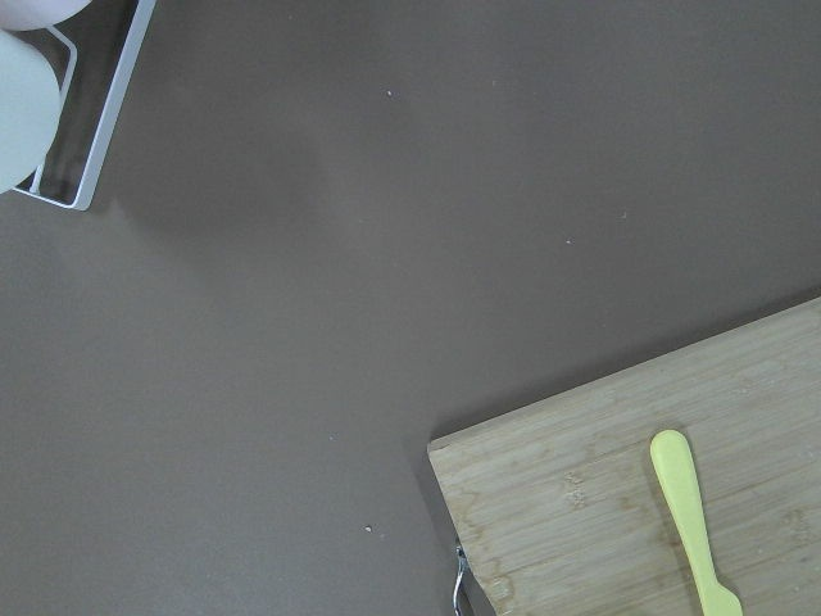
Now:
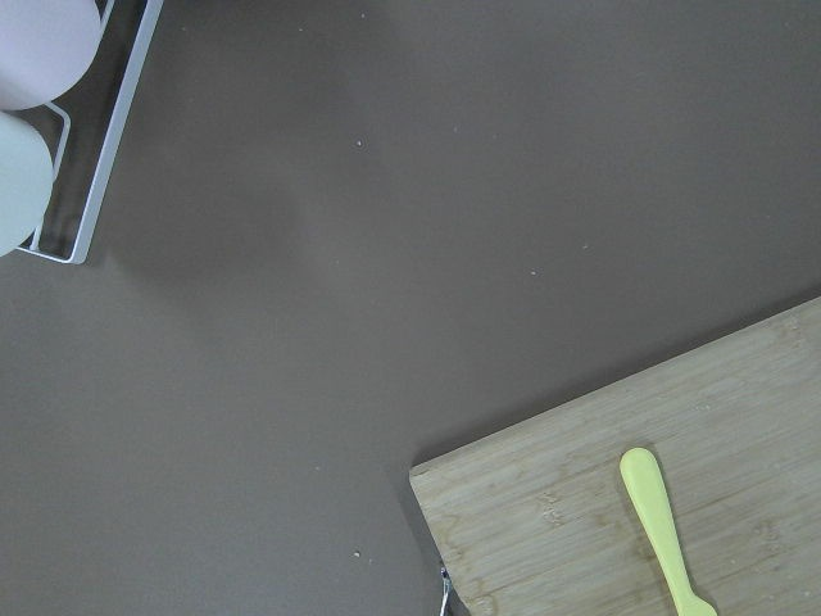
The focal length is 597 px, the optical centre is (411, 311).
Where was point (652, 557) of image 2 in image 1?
[677, 543]
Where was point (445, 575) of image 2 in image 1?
[461, 554]
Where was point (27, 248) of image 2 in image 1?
[26, 190]
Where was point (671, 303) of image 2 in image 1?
[711, 280]
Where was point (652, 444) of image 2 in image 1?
[684, 427]
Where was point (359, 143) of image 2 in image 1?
[390, 92]
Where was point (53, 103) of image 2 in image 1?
[57, 29]
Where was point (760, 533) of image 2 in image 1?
[789, 522]
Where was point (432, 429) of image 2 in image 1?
[454, 402]
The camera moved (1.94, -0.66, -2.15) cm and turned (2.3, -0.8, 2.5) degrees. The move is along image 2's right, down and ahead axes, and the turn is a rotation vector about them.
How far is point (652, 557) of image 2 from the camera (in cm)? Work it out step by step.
In image 1: (677, 543)
Lens distortion: small
Without the rotation = (677, 543) rotated by (-2.3, 0.8, -2.5) degrees = (702, 560)
Shift in x = 702 - 652 = 50 px
Pixels from centre = 702 - 411 = 291 px
Depth = (focal length * move right - pixels from centre * move ahead) / shift = (597 * 1.94 - 291 * (-2.15)) / 50 = (1158.18 - (-625.65)) / 50 = 1783.83 / 50 = 35.7 cm
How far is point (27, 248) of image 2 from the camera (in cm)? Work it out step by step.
In image 1: (26, 190)
Lens distortion: small
Without the rotation = (26, 190) rotated by (-2.3, 0.8, -2.5) degrees = (36, 232)
Shift in y = 232 - 248 = -16 px
Pixels from centre = 232 - 311 = -79 px
Depth = (focal length * move down - pixels from centre * move ahead) / shift = (597 * (-0.66) - (-79) * (-2.15)) / (-16) = (-394.02 - 169.85) / (-16) = -563.87 / (-16) = 35.2 cm
